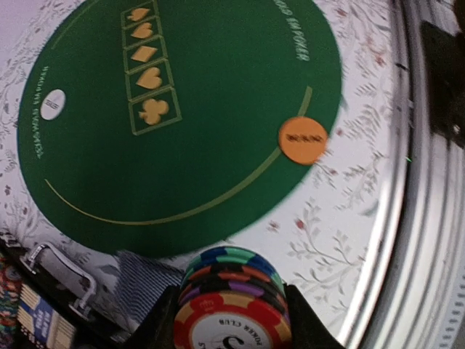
Question: Suppose the picture is drawn on a screen starting at its bottom row. Which shows up first, the card deck or the orange button disc?
Answer: The card deck

Question: Which side of the card deck is the orange button disc not on, left or right?
Answer: Left

Question: If x runs from the photo's left edge rightward, is the orange button disc's x minus the card deck's x positive?
Answer: Yes

